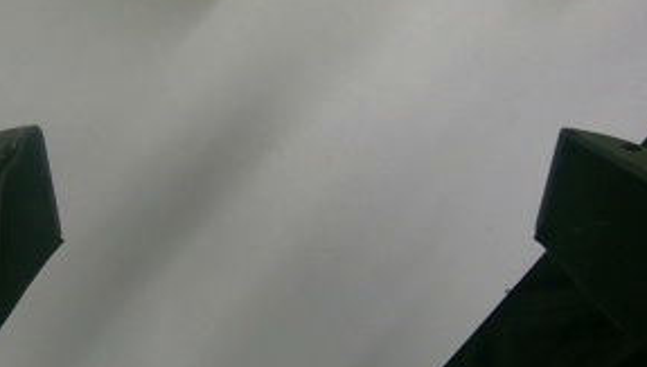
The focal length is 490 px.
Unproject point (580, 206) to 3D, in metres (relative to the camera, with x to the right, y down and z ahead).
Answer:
(0.042, 0.004, 0.085)

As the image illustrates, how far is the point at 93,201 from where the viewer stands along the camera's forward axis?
15.4cm

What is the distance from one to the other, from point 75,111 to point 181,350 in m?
0.09

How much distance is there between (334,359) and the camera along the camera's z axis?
196 mm

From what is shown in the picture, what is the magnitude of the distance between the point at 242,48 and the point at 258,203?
0.176ft

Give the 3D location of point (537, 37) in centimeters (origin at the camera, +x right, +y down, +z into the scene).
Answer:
(8.2, -5.7, 19.6)

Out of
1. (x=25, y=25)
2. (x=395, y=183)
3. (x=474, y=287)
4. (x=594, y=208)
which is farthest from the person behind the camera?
(x=474, y=287)

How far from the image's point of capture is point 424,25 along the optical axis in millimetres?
180

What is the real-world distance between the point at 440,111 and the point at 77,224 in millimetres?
136

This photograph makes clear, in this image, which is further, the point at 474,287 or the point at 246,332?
the point at 474,287

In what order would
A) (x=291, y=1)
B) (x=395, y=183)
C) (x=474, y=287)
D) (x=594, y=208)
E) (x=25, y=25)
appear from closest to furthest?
(x=594, y=208)
(x=25, y=25)
(x=291, y=1)
(x=395, y=183)
(x=474, y=287)

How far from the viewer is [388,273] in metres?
0.20

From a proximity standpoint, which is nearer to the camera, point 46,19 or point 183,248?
point 46,19

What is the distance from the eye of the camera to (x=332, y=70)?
0.17 m

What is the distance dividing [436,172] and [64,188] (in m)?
0.13

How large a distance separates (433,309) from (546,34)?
118 mm

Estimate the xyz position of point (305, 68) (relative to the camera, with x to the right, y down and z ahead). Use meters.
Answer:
(-0.007, -0.040, 0.169)

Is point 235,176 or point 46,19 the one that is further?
point 235,176

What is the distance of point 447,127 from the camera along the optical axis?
0.19m

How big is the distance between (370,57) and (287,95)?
0.03 meters

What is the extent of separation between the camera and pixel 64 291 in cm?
15.7

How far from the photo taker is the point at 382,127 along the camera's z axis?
0.598 feet

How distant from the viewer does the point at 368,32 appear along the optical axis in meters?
0.17
